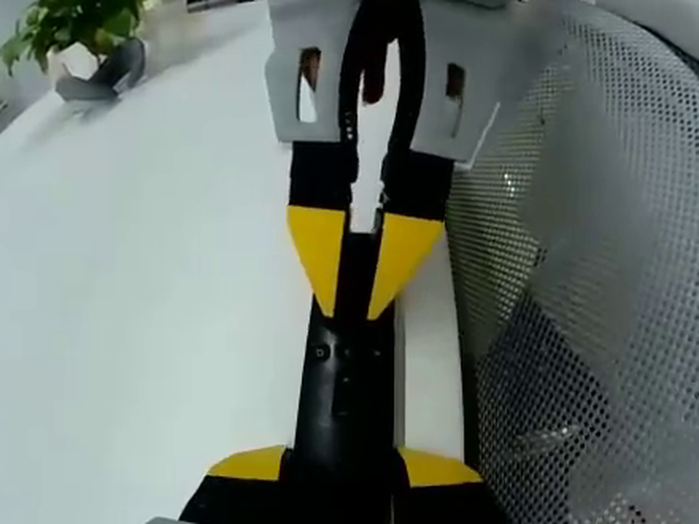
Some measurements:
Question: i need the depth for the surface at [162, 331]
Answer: 15.8 centimetres

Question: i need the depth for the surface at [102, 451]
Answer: 11.4 centimetres

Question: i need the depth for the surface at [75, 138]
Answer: 33.1 centimetres

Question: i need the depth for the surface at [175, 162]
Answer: 25.6 centimetres

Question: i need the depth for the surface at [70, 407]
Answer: 12.6 centimetres

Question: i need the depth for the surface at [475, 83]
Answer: 10.4 centimetres

